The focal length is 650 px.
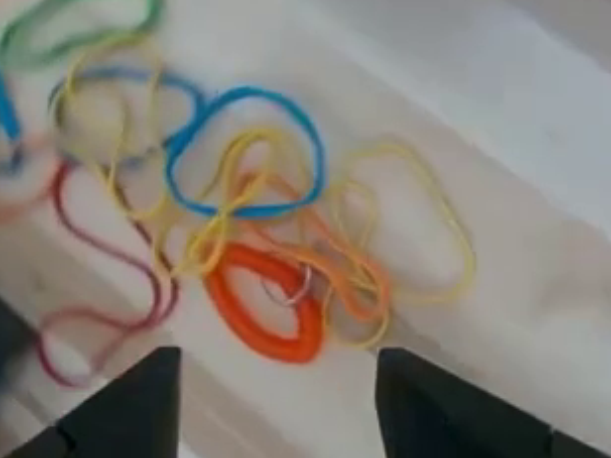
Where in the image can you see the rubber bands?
[239,252]

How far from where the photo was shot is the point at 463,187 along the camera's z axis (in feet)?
0.823

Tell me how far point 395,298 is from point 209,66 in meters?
0.120

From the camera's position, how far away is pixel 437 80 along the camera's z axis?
24.8cm

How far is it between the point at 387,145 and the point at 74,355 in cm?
17.1

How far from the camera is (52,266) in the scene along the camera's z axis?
28.8cm

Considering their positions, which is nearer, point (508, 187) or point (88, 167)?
point (508, 187)

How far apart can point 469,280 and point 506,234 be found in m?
0.022

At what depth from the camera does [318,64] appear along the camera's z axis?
0.838ft

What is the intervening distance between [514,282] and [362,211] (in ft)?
0.204

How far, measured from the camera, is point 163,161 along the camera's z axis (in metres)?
0.271

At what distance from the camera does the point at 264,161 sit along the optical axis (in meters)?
0.263

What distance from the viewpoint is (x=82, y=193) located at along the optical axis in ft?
0.922

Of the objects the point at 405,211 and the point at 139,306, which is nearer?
the point at 405,211

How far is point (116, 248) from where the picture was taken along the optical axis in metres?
0.281

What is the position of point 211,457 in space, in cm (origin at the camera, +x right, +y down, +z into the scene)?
(-4.3, 10.3, 28.3)

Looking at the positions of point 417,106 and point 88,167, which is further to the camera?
point 88,167

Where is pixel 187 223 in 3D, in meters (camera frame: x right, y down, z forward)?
(-0.051, -0.002, 0.272)
